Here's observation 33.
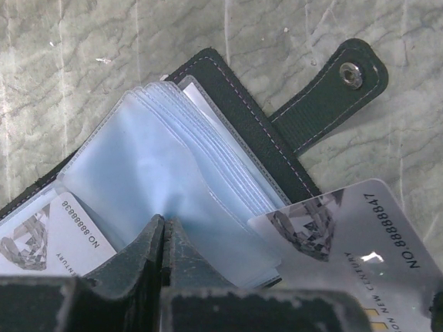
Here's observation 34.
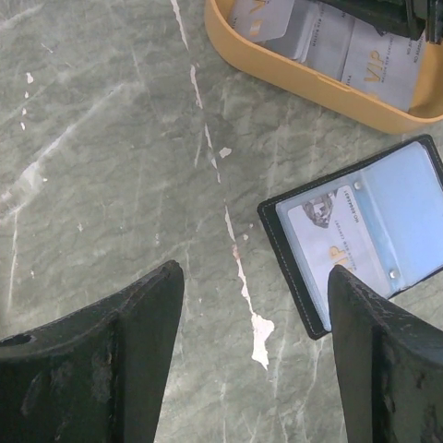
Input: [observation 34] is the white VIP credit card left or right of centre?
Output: Right
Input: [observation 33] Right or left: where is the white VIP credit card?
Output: Left
